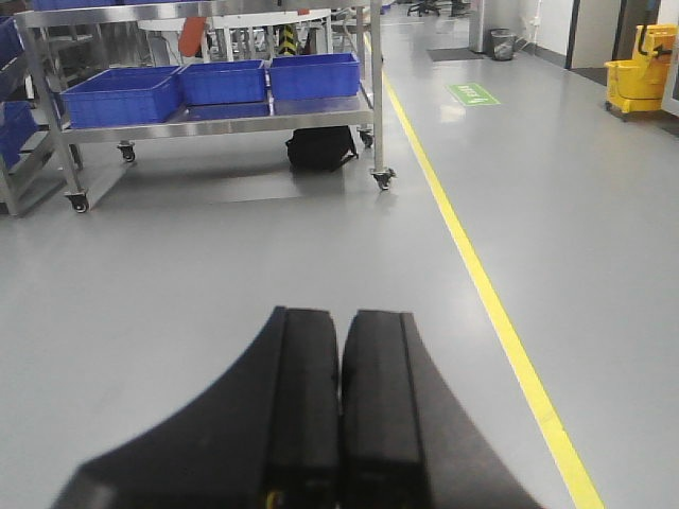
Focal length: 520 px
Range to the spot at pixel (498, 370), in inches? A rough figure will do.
About 54 inches.
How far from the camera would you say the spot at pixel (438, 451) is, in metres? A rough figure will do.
I'd estimate 0.08 metres.
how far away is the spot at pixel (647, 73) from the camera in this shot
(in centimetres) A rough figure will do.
The camera is 302 centimetres from the spot at pixel (647, 73).
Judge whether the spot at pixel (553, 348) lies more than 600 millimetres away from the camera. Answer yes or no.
Yes
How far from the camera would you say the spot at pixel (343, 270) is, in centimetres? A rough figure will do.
Its depth is about 182 centimetres.
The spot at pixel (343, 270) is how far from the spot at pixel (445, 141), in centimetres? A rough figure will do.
About 145 centimetres.
